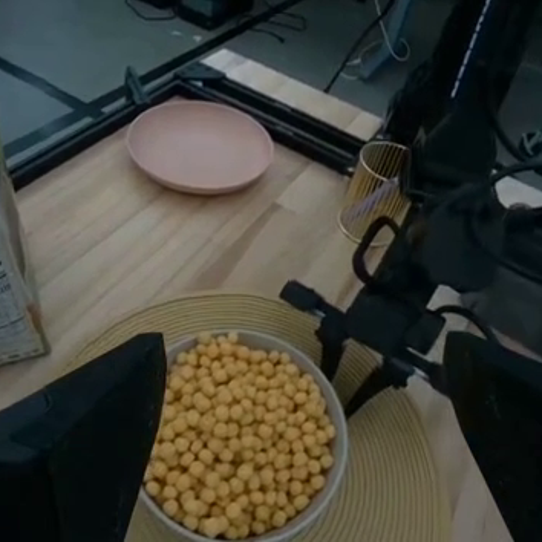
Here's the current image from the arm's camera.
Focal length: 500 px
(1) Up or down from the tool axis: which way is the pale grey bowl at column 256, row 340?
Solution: Down.
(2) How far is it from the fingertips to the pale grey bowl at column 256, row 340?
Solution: 0.325 m.
